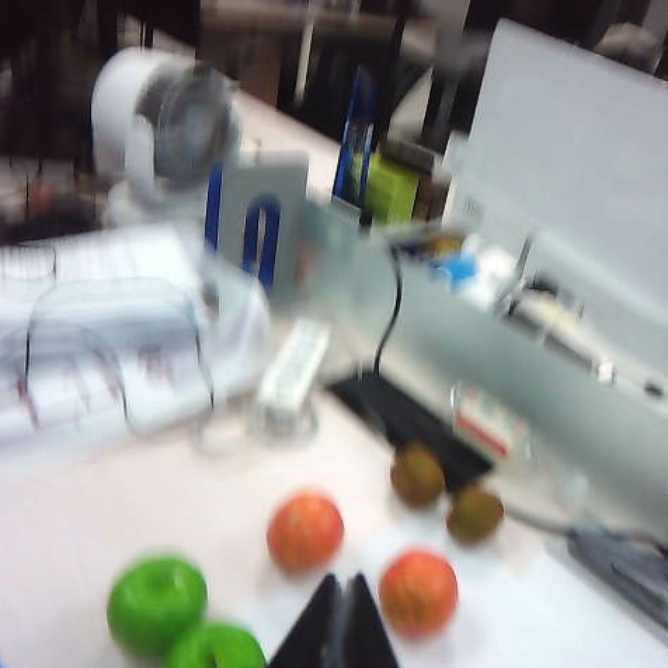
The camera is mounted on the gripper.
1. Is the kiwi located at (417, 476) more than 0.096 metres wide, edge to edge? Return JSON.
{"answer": false}
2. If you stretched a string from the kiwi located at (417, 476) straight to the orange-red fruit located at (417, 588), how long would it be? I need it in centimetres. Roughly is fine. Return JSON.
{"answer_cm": 17}
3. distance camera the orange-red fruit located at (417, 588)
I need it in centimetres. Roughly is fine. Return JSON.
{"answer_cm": 57}
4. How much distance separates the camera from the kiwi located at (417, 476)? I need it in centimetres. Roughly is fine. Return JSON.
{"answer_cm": 73}
